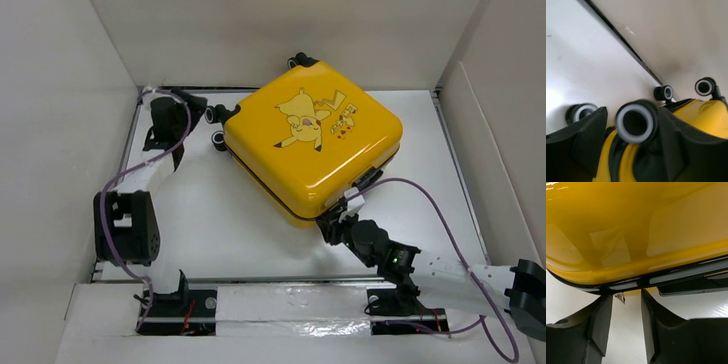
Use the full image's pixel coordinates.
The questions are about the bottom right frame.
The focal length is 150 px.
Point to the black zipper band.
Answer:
[676,276]

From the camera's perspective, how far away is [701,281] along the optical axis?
0.151 metres

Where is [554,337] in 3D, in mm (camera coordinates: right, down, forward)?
(-25, 20, 45)

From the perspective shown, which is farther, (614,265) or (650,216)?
(614,265)

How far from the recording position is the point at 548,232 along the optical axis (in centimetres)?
6.7

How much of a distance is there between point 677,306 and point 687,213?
18.2cm

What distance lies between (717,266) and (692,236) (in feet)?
0.110

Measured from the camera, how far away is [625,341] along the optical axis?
0.222m

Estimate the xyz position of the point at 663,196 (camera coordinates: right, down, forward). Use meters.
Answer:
(0.011, -0.031, 0.062)

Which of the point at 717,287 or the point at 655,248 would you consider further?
the point at 717,287

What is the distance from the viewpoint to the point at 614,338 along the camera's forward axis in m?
0.225

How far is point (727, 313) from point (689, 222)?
194 millimetres

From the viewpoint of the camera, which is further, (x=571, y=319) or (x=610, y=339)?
(x=610, y=339)

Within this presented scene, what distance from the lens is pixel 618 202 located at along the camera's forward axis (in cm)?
6.2

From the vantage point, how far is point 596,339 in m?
0.086

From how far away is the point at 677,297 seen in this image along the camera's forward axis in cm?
23.4

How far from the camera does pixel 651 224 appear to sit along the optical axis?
72mm

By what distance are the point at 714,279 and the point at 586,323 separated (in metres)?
0.130
